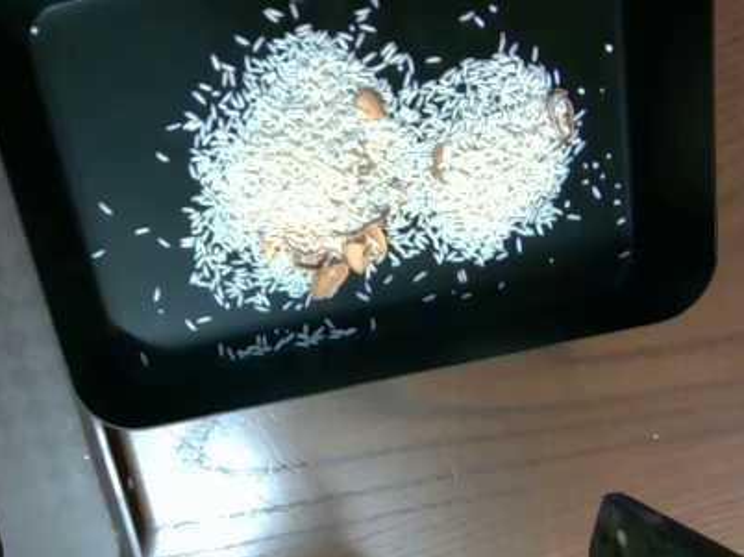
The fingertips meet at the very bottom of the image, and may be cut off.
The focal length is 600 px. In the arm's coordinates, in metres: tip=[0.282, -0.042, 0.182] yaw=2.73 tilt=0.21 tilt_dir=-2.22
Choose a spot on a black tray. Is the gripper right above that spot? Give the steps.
Black tray: at (89, 67)
Where the gripper would land: (265, 313)
Error right in the picture ~ -0.074 m
Error up in the picture ~ 0.107 m
Picture right, in the arm's axes = (cos(yaw), sin(yaw)) = (cos(2.73), sin(2.73)) = (-0.916, 0.400)
Picture up, in the arm's axes = (-sin(yaw), cos(yaw)) = (-0.400, -0.916)
Move = error right * picture right + error up * picture up = -0.074 * (-0.916, 0.400) + 0.107 * (-0.400, -0.916) = (0.025, -0.128) m
New position = tip + move = (0.282, -0.042) + (0.025, -0.128) = (0.307, -0.170) m
Distance to move = sqrt(0.025**2 + (-0.128)**2) = 0.130 m
Lined up (within 0.02 m)? 0.130 >= 0.02, so no
